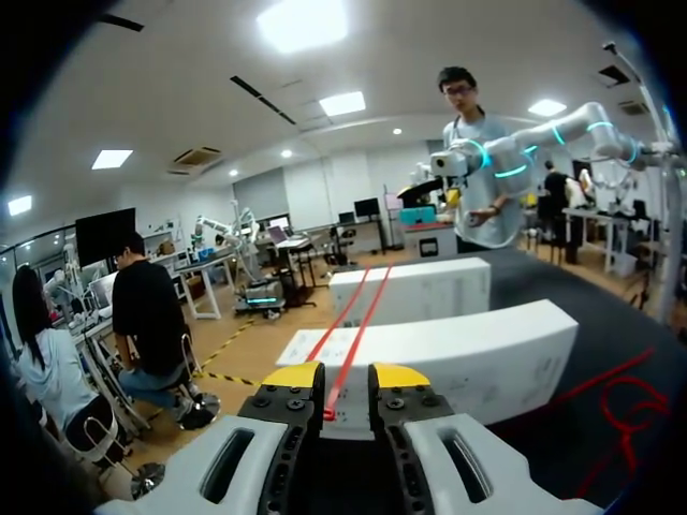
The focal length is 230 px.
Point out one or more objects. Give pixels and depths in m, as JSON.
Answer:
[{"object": "tape", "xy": [359, 334], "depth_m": 0.203}]

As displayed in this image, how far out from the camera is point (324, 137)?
373.1 centimetres

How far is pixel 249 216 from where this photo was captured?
129.06 inches

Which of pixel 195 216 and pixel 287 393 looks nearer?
pixel 287 393

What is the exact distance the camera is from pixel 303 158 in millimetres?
4691

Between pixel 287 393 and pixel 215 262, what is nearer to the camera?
pixel 287 393

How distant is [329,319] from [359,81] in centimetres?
279.8

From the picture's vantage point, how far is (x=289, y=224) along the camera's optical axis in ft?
17.450

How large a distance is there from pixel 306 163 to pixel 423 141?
2.689 meters

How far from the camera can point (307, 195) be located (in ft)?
16.515

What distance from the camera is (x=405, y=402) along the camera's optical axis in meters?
0.069

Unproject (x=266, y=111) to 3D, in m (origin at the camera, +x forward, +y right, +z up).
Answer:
(2.411, -1.105, 2.082)

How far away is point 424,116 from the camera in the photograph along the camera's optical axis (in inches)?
124.63

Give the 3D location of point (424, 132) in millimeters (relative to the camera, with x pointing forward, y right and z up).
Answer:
(3913, 1555, 2724)

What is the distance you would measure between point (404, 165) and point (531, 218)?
2.837m

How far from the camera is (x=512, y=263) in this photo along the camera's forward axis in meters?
0.626

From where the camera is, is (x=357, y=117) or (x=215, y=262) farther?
(x=357, y=117)

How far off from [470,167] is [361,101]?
2922 millimetres
